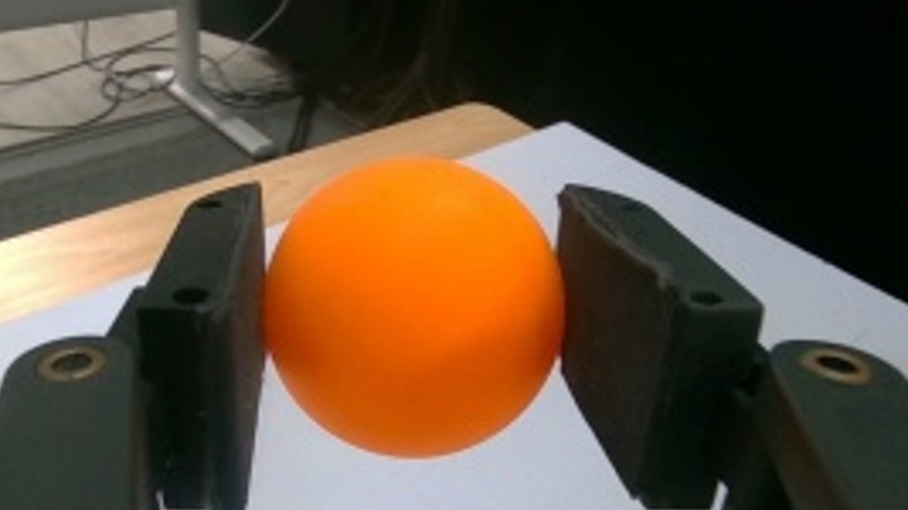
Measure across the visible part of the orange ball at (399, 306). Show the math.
Physical span ≈ 4.1 cm
Opposite edges: (266, 306), (562, 306)
Span in pixels = 562 - 266 = 296 px
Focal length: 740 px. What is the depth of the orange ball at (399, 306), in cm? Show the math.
Distance from the camera = focal length × physical span / span in pixels = 740 × 4.1 / 296 = 10.2 cm
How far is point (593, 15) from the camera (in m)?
1.399
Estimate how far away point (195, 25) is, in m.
1.987
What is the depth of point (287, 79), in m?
2.320
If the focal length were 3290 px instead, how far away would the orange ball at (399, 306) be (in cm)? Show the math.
Distance from the camera = focal length × physical span / span in pixels = 3290 × 4.1 / 296 = 45.6 cm
